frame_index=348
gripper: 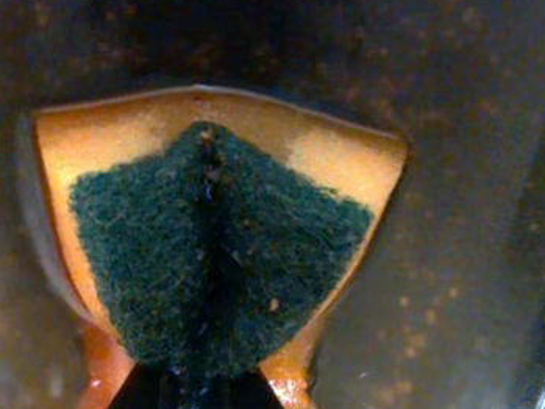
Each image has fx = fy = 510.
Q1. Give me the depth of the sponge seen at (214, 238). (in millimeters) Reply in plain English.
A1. 76 mm or so.

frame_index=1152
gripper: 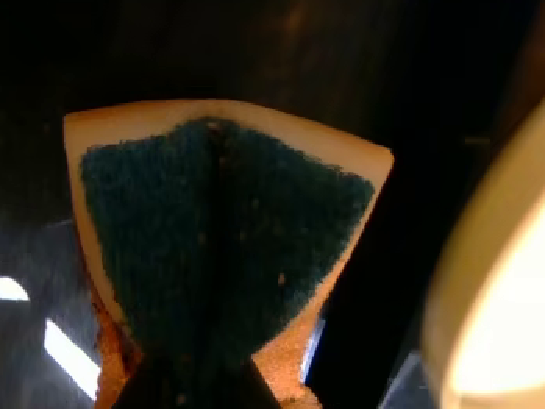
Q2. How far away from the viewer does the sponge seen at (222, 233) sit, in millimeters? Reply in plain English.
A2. Around 80 mm.

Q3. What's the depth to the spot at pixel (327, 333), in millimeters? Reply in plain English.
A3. Approximately 179 mm.

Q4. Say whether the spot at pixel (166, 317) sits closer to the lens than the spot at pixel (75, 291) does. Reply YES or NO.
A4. YES.

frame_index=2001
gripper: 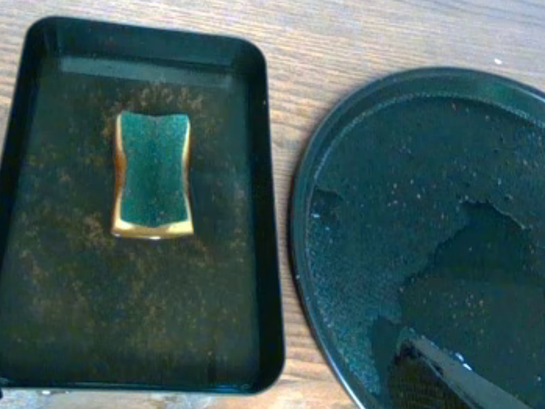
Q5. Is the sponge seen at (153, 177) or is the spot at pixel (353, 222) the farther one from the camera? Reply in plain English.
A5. The spot at pixel (353, 222) is farther.

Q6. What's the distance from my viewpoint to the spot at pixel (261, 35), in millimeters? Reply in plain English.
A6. Estimated at 470 mm.

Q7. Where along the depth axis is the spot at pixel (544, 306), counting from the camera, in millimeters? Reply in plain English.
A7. Somewhere near 433 mm.

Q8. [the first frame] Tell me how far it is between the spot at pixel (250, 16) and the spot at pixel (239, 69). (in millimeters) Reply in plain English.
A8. Close to 8 mm.

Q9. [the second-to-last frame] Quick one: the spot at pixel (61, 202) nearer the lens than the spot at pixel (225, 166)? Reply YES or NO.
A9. NO.

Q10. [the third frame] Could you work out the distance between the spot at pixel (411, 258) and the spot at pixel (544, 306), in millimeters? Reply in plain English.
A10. Roughly 112 mm in a straight line.

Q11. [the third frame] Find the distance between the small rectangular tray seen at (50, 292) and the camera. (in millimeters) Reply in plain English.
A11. Looks like 320 mm.

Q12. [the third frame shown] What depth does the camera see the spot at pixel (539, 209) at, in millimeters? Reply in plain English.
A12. Around 474 mm.

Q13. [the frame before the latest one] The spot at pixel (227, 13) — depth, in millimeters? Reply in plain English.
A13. Estimated at 124 mm.

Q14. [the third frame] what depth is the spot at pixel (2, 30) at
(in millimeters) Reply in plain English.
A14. The camera is 390 mm from the spot at pixel (2, 30).

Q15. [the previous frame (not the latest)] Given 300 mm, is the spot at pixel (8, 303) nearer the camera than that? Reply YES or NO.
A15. YES.

